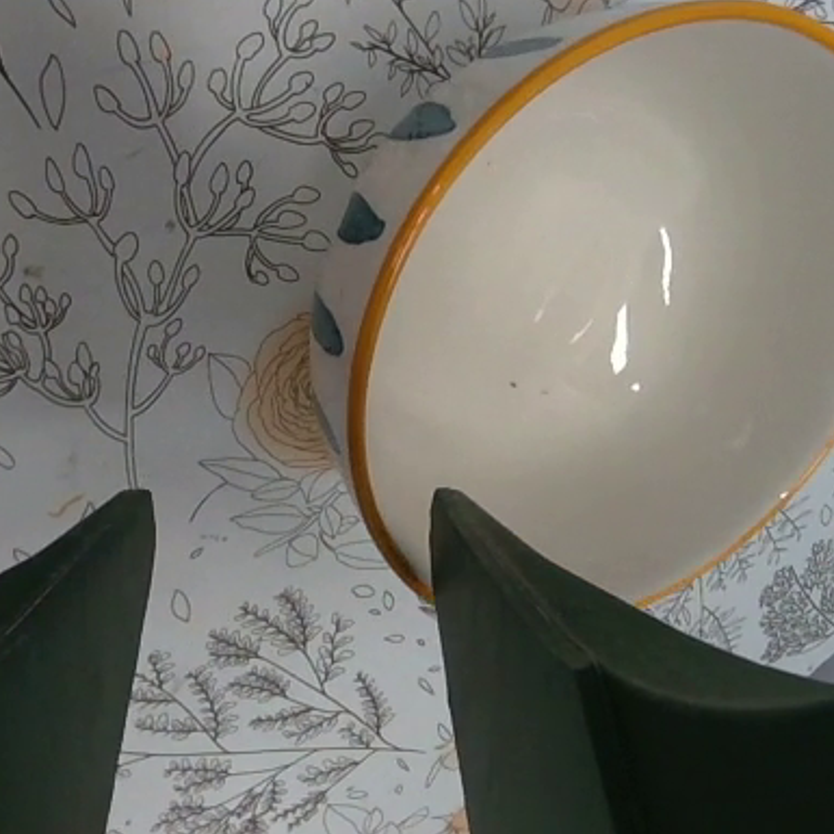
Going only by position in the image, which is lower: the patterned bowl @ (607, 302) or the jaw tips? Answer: the jaw tips
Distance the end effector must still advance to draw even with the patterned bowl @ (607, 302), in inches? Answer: around 2.1 in
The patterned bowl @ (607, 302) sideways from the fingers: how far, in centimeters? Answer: right 6.8 cm
